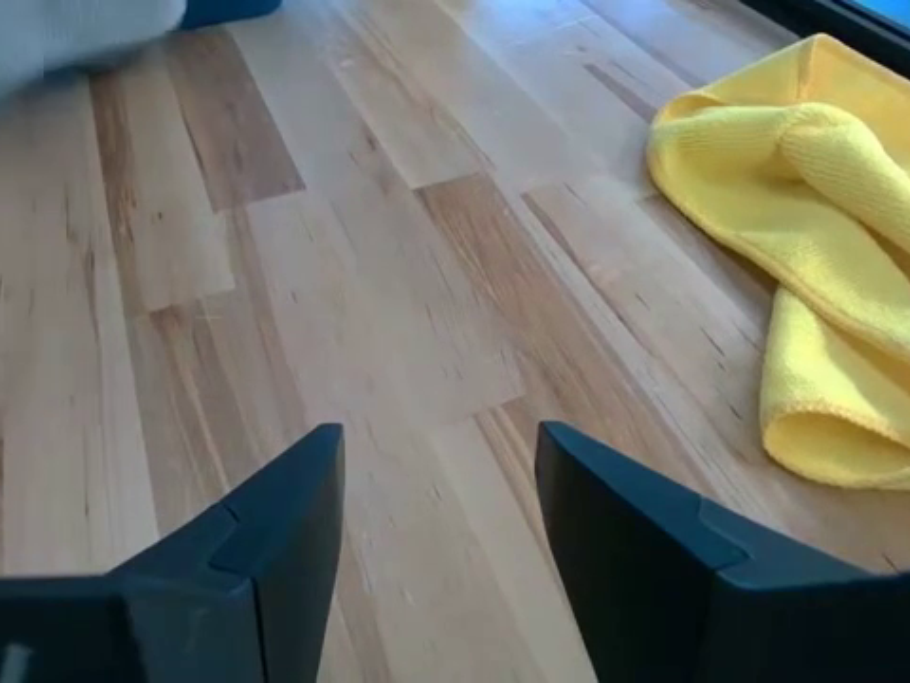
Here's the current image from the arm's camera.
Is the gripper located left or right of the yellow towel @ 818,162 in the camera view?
Left.
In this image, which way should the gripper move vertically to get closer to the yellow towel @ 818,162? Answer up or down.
Up.
